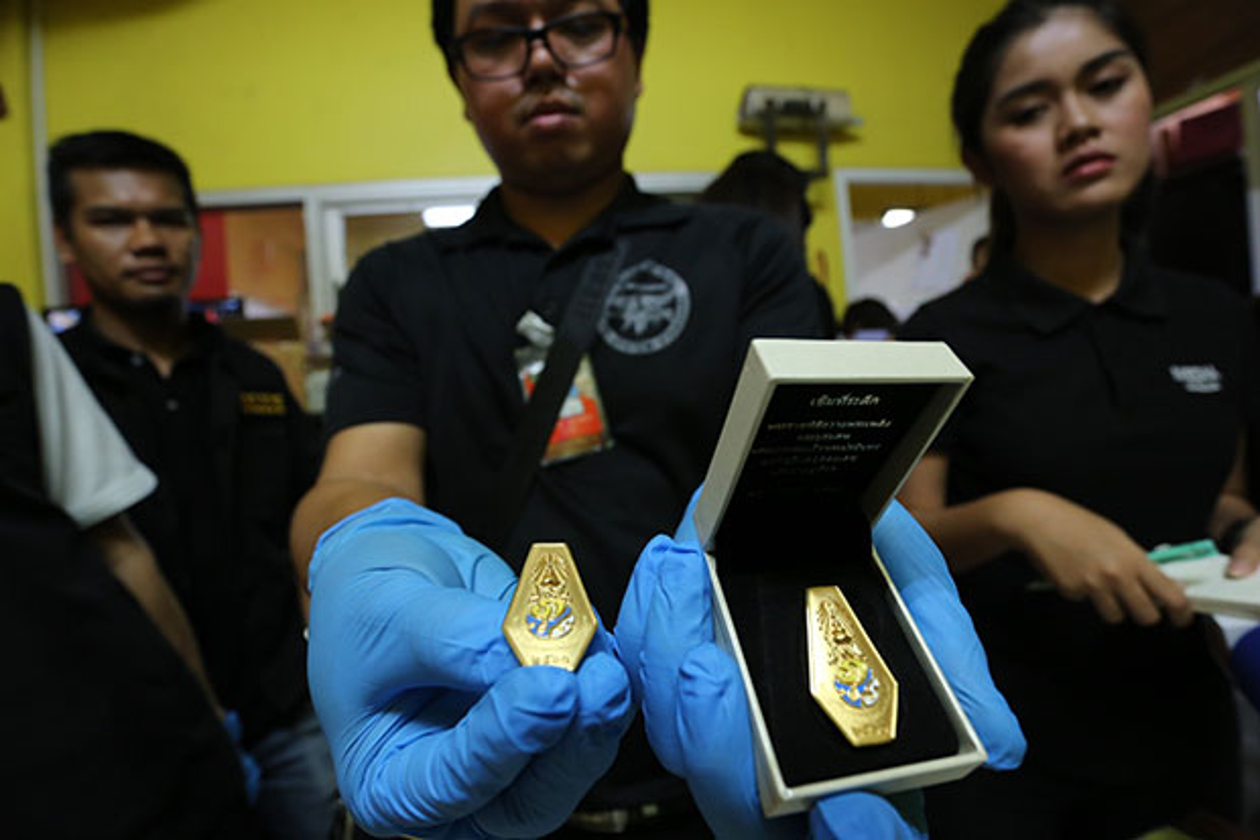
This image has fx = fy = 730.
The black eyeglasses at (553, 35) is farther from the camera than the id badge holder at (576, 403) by 0.199 m.
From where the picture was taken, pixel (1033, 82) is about 0.753 m away.
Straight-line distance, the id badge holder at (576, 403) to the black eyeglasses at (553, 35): 0.389 m.
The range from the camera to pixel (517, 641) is 0.379 m.
